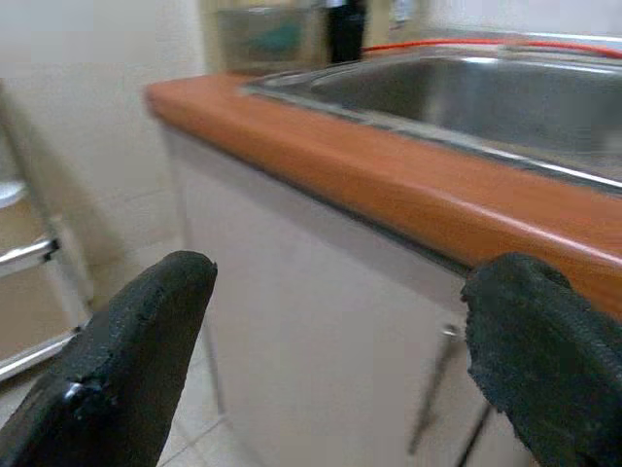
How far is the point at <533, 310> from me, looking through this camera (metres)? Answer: 0.07 metres.
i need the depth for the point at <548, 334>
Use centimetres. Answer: 7 centimetres.
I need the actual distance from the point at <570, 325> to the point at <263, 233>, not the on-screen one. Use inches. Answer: 13 inches.
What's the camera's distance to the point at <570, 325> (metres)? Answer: 0.07 metres.
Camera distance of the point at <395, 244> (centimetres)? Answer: 26 centimetres.
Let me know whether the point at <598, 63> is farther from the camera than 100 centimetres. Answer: No.
